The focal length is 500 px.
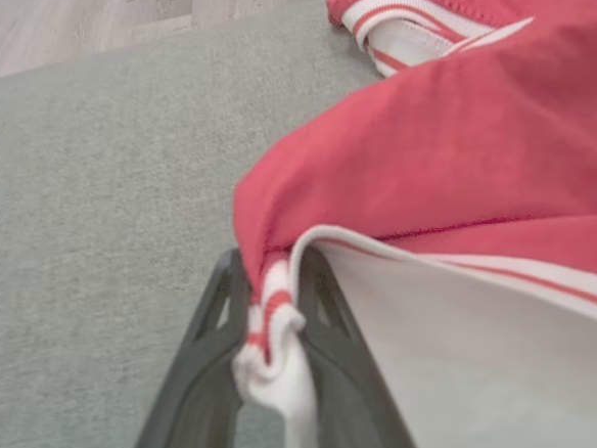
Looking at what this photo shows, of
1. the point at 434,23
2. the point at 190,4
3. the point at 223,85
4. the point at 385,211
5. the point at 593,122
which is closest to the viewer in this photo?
the point at 385,211

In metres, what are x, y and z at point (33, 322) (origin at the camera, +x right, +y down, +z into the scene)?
(-0.085, 0.032, 0.155)

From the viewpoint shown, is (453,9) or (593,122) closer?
(593,122)

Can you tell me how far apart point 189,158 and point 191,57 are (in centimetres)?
8.6

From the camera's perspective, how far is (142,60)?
0.878ft

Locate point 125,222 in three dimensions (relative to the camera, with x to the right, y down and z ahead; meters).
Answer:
(-0.062, 0.000, 0.177)

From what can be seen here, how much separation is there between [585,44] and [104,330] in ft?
0.55

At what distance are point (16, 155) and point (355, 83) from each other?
0.514 feet

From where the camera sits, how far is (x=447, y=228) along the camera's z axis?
0.13 m

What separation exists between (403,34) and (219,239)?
0.11 m

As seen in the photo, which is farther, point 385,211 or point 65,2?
point 65,2

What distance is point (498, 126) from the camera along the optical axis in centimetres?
13.5

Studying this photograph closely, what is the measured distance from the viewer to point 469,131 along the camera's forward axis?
0.13 metres

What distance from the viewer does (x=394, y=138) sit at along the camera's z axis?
0.418 feet

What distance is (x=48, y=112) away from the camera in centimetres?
24.9

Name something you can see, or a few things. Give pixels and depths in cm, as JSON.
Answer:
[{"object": "garment", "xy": [538, 131], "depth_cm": 13.6}]

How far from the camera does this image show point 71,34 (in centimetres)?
109.9

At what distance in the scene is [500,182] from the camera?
129 mm
